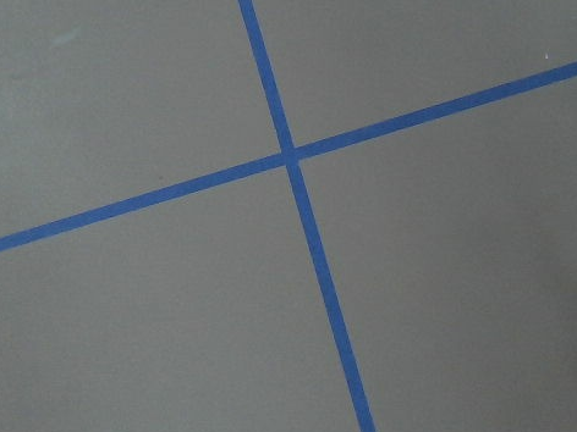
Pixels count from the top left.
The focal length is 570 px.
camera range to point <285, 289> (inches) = 16
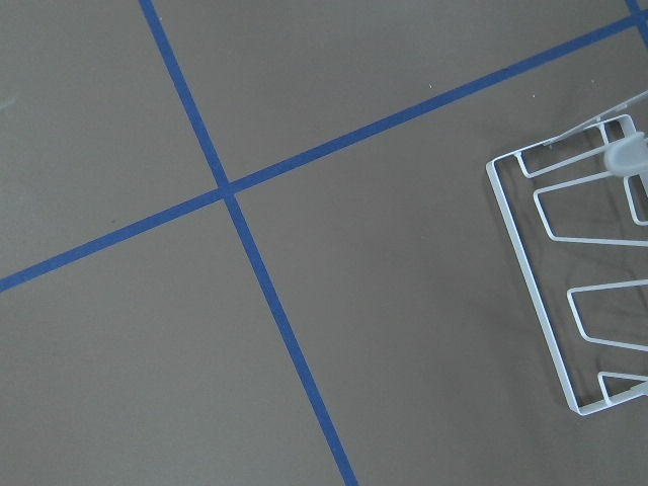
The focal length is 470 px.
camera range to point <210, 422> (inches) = 16
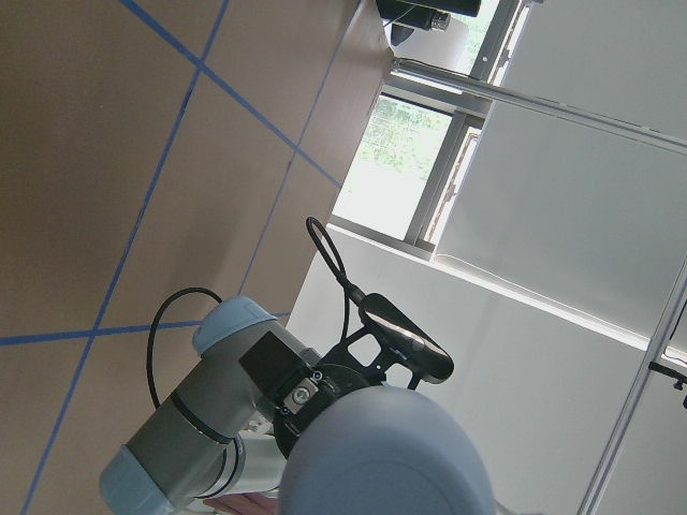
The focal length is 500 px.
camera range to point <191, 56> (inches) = 26
